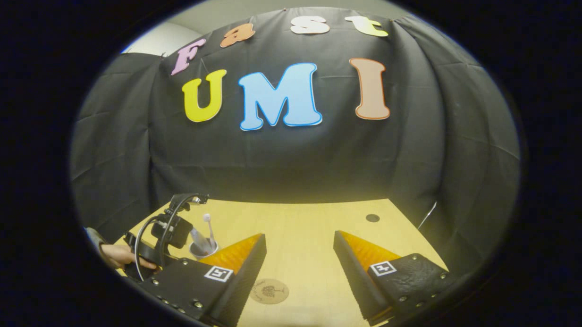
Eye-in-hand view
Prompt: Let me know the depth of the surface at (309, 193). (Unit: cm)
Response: 65.0 cm

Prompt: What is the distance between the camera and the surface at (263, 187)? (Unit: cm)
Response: 69.5 cm

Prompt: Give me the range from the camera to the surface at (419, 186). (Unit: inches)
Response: 18.5 in

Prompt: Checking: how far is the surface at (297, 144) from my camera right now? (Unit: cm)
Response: 60.6 cm

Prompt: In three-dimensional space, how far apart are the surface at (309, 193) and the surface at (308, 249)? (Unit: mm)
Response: 324 mm

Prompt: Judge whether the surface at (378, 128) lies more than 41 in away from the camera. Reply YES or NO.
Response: NO

